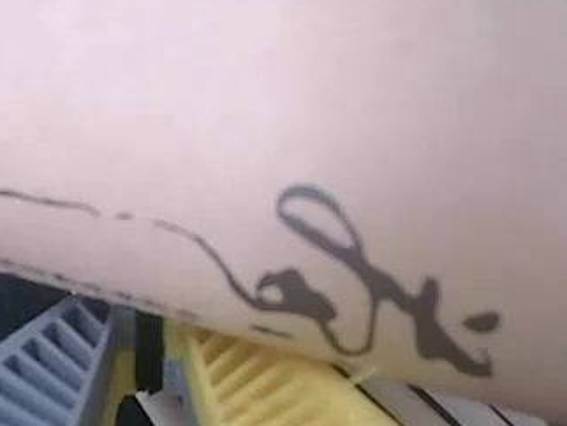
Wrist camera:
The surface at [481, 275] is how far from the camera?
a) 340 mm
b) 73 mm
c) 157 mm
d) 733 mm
b
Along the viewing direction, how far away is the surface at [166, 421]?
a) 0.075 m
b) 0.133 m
b
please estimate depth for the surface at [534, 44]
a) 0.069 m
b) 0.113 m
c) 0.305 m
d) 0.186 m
a
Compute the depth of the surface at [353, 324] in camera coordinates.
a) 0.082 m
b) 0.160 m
a
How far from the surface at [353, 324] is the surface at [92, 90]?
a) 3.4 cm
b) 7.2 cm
a
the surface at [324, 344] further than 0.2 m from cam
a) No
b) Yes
a
